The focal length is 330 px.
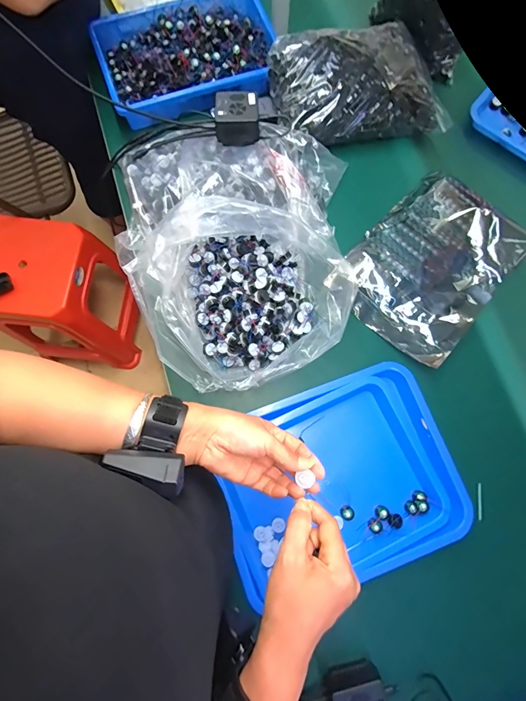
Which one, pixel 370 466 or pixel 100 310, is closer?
pixel 370 466

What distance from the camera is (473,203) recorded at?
63.4 cm

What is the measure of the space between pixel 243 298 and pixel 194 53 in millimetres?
558

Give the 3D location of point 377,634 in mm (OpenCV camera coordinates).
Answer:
(181, 449, 528)

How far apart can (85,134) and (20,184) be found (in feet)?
1.109

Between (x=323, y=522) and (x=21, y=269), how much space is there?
1034 millimetres

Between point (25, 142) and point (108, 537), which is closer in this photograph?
point (108, 537)

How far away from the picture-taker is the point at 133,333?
1306mm

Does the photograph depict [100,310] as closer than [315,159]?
No

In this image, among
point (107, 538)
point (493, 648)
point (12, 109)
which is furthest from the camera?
point (12, 109)

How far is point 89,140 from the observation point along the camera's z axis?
102.0 cm

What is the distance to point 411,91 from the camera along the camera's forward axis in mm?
658

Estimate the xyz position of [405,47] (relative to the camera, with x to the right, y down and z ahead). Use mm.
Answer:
(287, -612, 675)

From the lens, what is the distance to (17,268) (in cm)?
93.1

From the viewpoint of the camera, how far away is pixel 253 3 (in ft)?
2.489

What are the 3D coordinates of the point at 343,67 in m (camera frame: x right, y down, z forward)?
(0.153, -0.537, 0.633)

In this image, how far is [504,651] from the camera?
0.498 m

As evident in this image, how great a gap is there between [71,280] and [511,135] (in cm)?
112.1

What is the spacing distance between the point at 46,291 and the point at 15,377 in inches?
30.43

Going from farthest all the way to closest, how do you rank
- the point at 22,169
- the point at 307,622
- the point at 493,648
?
the point at 22,169 > the point at 493,648 > the point at 307,622

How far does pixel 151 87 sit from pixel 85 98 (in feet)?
1.032

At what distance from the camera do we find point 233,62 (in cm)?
70.3

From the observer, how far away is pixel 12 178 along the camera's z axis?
3.760ft
